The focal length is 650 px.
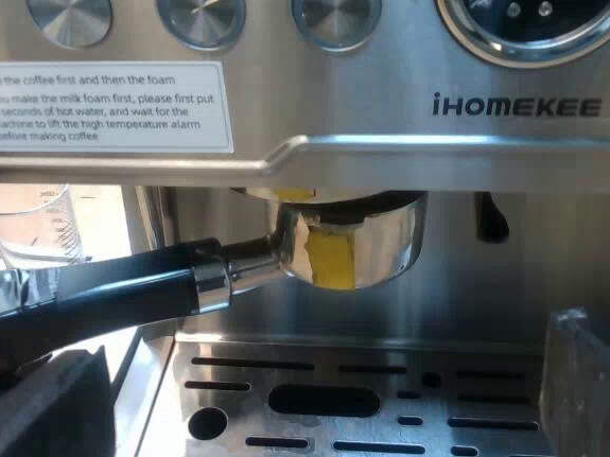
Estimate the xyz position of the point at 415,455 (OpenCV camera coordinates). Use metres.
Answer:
(0.051, 0.105, 0.301)

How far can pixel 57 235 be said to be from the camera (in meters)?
0.394

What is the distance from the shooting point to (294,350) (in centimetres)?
35.6

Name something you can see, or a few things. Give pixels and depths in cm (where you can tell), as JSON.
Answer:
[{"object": "measuring glass", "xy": [34, 225]}, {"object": "espresso machine", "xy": [389, 60], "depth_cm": 15.0}]

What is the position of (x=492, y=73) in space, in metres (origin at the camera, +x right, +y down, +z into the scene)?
(0.043, -0.036, 0.150)

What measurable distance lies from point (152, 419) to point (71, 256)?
13.6cm

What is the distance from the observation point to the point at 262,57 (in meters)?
0.152

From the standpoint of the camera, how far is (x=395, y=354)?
0.351m

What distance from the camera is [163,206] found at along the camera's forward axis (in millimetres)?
313

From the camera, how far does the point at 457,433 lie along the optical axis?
1.017 feet

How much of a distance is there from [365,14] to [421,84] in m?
0.021

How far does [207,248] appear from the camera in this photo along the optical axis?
9.66 inches

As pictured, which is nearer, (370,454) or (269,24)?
(269,24)

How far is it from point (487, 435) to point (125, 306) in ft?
0.600

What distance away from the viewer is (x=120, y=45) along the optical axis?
0.501 ft

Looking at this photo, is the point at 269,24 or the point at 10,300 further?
the point at 10,300

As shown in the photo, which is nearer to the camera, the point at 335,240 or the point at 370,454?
the point at 335,240

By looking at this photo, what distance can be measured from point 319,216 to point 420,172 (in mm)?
65
